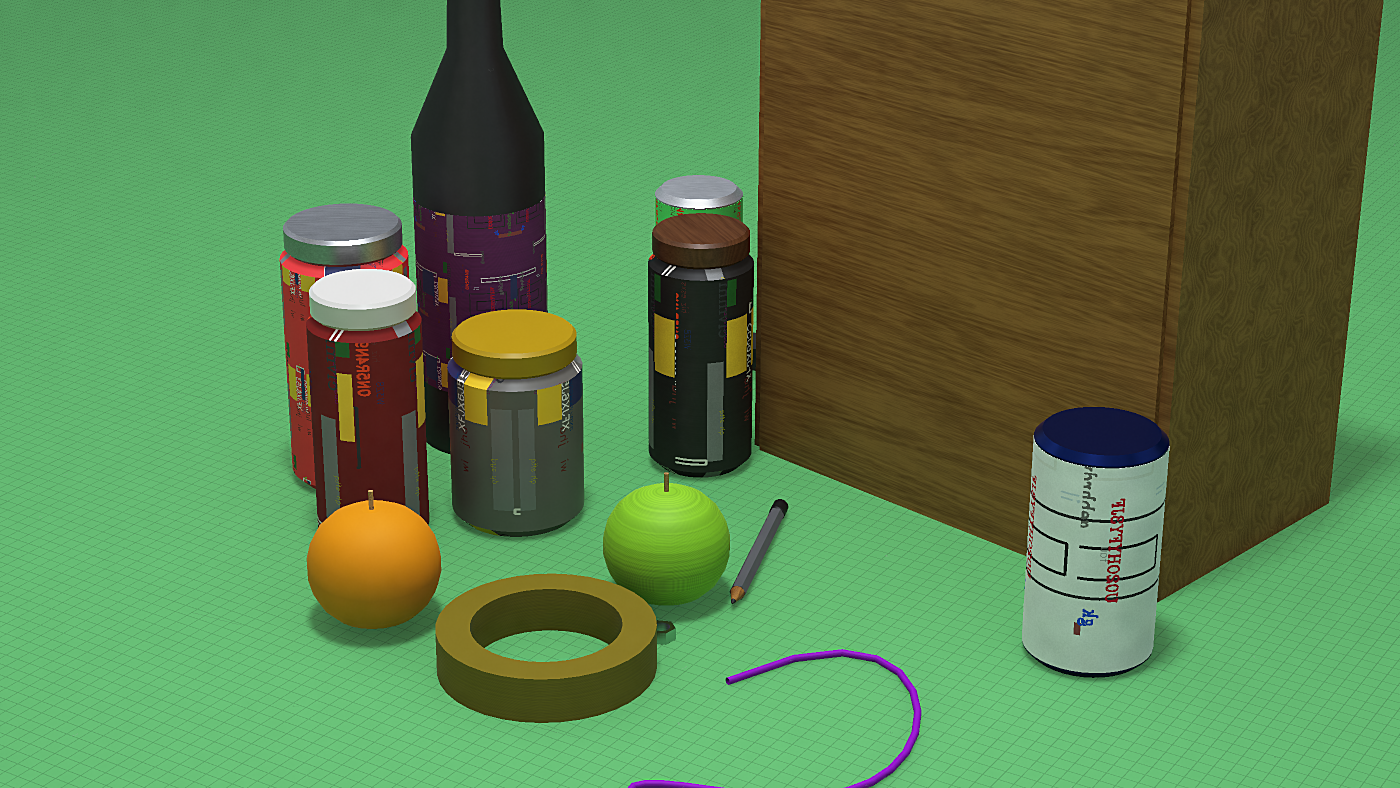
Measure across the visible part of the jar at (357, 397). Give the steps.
Physical span ≈ 6.0 cm
Edges: (311, 400), (424, 395)
Span in pixels = √((424 - 311)² + (400 - 395)²) = 113 px
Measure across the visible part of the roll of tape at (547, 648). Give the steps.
Physical span ≈ 10.8 cm
Edges: (436, 648), (656, 648)
Span in pixels = 656 - 436 = 220 px
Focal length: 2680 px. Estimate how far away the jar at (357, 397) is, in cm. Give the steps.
Distance = focal length · physical span / span in pixels = 2680 · 6.0 / 113 = 142.3 cm
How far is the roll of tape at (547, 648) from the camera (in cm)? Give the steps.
Distance = focal length · physical span / span in pixels = 2680 · 10.8 / 220 = 131.6 cm
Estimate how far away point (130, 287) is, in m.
1.822
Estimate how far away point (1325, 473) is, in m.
1.508
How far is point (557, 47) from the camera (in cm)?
235.7
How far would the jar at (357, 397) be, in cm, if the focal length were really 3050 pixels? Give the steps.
Distance = focal length · physical span / span in pixels = 3050 · 6.0 / 113 = 161.9 cm
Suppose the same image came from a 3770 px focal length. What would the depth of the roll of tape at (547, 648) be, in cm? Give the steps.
Distance = focal length · physical span / span in pixels = 3770 · 10.8 / 220 = 185.1 cm
